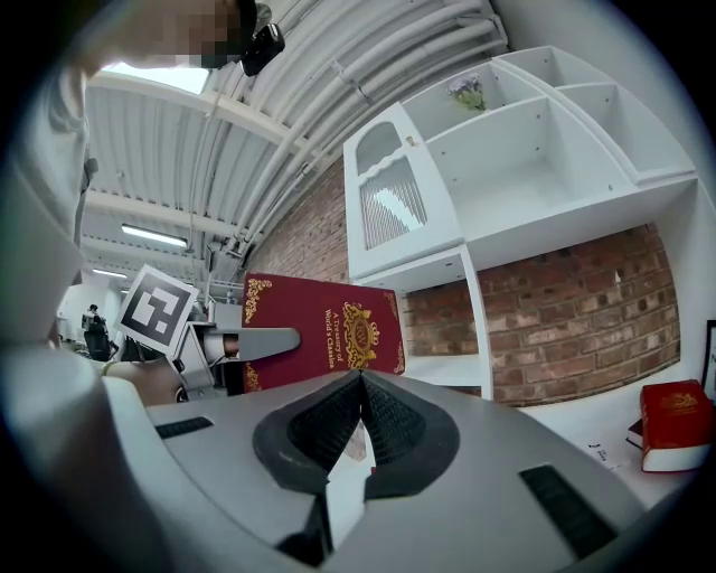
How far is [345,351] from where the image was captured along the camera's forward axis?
23.7 centimetres

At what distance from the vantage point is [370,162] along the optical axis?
49.4cm

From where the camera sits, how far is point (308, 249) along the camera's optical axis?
4.317 feet

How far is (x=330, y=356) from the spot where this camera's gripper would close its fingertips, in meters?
0.128

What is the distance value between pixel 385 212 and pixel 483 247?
25.6 cm

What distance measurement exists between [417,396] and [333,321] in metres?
0.181

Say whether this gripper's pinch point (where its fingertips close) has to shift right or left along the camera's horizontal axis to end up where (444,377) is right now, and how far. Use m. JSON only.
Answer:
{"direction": "right", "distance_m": 0.174}

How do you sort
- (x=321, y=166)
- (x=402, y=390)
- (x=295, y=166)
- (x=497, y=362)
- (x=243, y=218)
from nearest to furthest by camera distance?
1. (x=402, y=390)
2. (x=497, y=362)
3. (x=295, y=166)
4. (x=321, y=166)
5. (x=243, y=218)

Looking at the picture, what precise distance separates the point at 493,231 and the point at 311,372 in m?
0.377

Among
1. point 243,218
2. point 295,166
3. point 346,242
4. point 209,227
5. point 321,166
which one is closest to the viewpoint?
point 346,242

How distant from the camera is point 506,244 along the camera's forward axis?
11.68 inches

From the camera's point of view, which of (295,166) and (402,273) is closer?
(402,273)

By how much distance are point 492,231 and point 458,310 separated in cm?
35.3

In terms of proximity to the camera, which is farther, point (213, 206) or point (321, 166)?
point (213, 206)

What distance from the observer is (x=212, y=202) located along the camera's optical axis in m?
1.805

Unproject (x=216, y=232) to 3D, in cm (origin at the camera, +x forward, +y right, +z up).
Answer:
(214.3, -227.7, 85.4)

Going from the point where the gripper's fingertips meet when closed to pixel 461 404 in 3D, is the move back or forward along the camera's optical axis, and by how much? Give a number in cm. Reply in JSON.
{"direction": "back", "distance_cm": 4.8}

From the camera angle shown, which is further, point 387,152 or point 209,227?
point 209,227

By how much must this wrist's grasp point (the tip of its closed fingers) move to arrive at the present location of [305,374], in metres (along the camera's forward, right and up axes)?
(0.088, -0.061, -0.059)

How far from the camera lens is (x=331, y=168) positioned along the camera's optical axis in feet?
4.353

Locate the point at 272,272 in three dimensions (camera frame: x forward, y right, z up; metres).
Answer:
(1.806, -1.002, 0.154)

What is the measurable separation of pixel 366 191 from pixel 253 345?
0.506 metres

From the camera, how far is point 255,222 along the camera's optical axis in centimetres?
185.3

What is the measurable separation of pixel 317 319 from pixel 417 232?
0.272 meters

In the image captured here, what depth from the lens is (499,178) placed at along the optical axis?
0.421m

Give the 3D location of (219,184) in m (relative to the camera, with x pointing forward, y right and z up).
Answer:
(1.579, -1.773, 1.292)

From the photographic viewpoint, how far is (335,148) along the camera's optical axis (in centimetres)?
120.2
